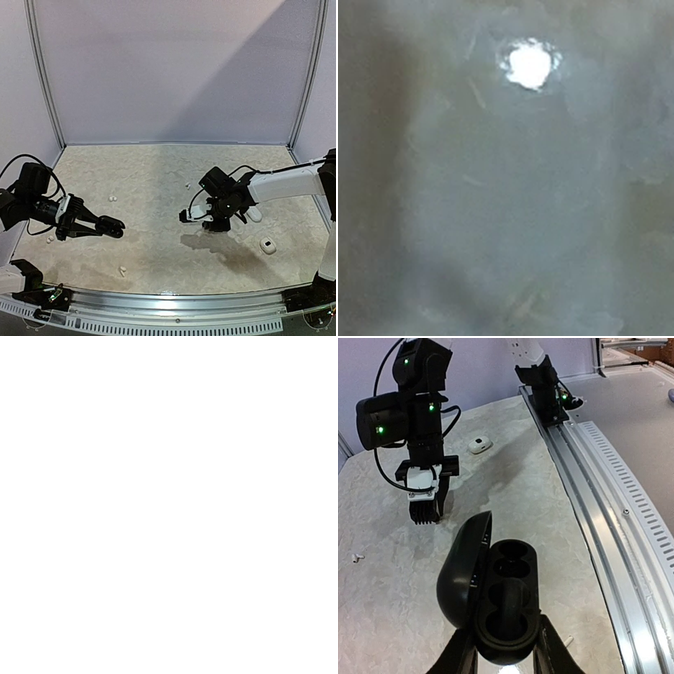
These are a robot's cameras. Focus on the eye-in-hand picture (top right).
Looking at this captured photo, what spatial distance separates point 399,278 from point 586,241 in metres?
0.03

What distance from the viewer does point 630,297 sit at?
9.7 centimetres

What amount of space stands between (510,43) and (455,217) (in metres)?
0.03

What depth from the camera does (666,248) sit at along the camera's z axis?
97 millimetres

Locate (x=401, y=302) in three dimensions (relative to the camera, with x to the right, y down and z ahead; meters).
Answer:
(-0.018, 0.022, 0.091)

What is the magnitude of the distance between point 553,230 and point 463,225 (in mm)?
15

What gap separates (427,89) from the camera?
0.288 ft

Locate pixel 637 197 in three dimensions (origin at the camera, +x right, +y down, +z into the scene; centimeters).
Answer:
(2.3, 0.5, 9.5)

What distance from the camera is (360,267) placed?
89 millimetres

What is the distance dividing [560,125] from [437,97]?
0.02 meters

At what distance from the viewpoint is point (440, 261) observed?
91 millimetres

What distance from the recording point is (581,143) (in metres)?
0.09

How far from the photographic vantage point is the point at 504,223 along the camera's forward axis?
0.09 meters

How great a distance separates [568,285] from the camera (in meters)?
0.10

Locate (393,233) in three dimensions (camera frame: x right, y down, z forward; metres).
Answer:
(-0.018, 0.010, 0.090)

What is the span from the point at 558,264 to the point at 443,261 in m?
0.02

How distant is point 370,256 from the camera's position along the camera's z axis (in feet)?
0.29
